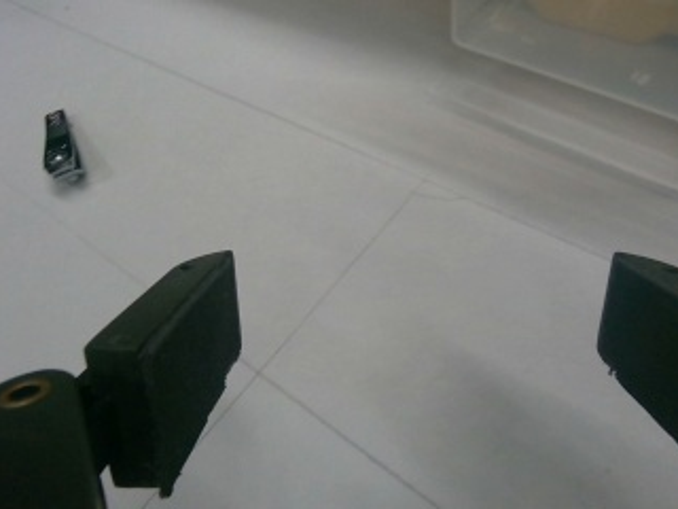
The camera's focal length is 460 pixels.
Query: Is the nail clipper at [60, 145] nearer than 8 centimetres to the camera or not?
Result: nope
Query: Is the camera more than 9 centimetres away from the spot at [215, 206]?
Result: yep
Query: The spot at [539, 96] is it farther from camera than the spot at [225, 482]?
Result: yep
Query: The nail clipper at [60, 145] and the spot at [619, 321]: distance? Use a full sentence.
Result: Taking depth into account, the nail clipper at [60, 145] and the spot at [619, 321] are 21.7 centimetres apart.
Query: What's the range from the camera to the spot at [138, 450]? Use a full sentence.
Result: The camera is separated from the spot at [138, 450] by 6.7 centimetres.
